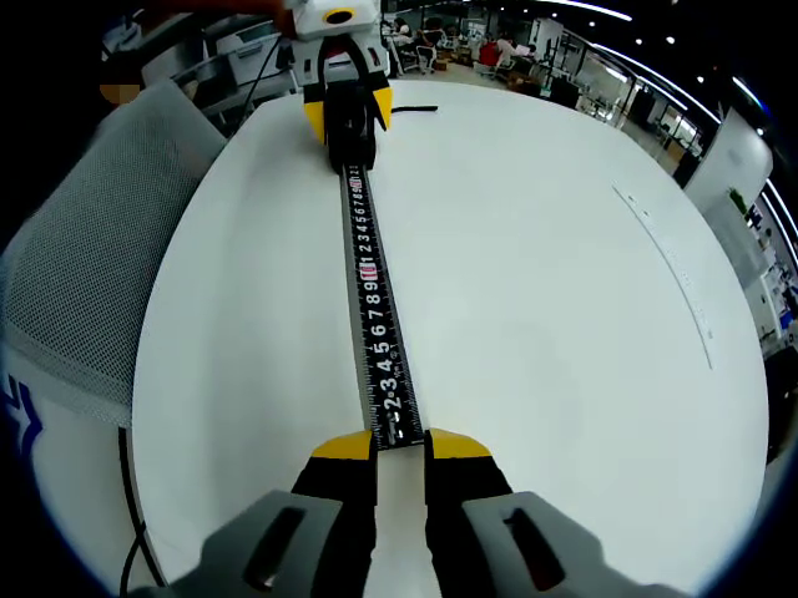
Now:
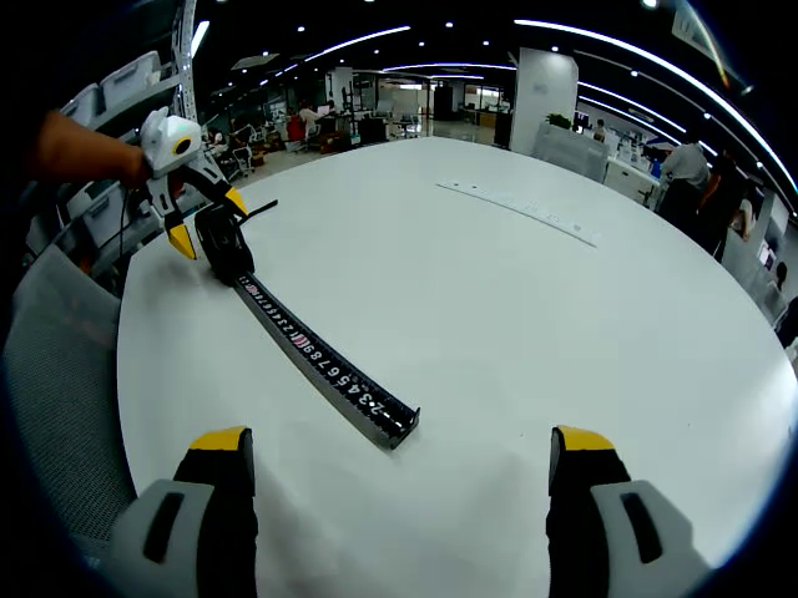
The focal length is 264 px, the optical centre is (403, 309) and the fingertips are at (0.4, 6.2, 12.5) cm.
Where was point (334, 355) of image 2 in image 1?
[391, 312]
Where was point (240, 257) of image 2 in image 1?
[360, 147]
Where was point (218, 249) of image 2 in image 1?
[339, 130]
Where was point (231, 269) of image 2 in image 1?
[345, 156]
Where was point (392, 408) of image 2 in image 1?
[406, 414]
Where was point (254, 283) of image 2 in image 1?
[363, 178]
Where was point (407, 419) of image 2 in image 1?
[411, 436]
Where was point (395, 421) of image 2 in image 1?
[397, 429]
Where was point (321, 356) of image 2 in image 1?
[377, 303]
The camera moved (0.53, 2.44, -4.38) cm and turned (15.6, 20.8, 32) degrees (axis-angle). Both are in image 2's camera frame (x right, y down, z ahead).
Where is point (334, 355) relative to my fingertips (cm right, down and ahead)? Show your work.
Match in image 1: (391, 312)
Lens distortion: small
Without the rotation = (391, 312) rotated by (-15.6, -20.8, -32) degrees = (316, 422)
Shift in y = 422 - 355 = 67 px
Pixels from centre = 422 - 309 = 113 px
Depth = (focal length * move down - pixels from centre * move ahead) / shift = (264 * 2.44 - 113 * (-4.38)) / 67 = (644.16 - (-494.94)) / 67 = 1139.1 / 67 = 17.0 cm
Right of the camera: about -4.6 cm
Down from the camera: about 3.1 cm
From the fingertips = (right, down, depth) - fingertips = (-4.6, 3.1, 17.0) - (0.4, 6.2, 12.5) = (-5.0, -3.1, 4.5) cm
If I closed now, would that point be between the fingertips? no
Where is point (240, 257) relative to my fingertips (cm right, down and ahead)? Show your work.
Match in image 1: (360, 147)
Lens distortion: too large to triangulate
Depth by eye: about 23.6 cm
Right of the camera: about -17.2 cm
Down from the camera: about -5.5 cm
From the fingertips = (right, down, depth) - fingertips = (-17.2, -5.5, 23.6) - (0.4, 6.2, 12.5) = (-17.6, -11.7, 11.1) cm
If I closed now, would that point be between the fingertips? no
